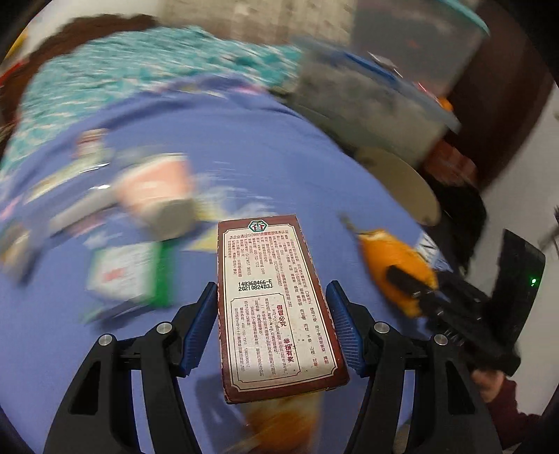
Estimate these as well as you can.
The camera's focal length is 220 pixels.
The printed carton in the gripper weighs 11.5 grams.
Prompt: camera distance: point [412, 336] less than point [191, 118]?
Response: yep

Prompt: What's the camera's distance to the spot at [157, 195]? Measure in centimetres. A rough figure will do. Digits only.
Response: 17

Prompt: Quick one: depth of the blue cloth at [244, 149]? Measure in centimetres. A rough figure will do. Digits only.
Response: 30

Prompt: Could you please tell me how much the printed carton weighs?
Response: 11.5 grams

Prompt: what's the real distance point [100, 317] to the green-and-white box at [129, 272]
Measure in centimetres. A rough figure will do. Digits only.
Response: 6

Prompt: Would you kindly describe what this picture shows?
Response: A dark gripper holds a brown-and-white printed carton above a blue-covered table with blurry assorted items on it, while another black gripper device is held by a hand at the right.

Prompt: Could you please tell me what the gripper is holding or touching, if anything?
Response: A flat brown-and-white printed carton

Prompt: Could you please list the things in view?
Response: Printed carton, black gripper fingers, blue table cover, green-and-white box, orange item, clear plastic bins, another gripper device, a hand

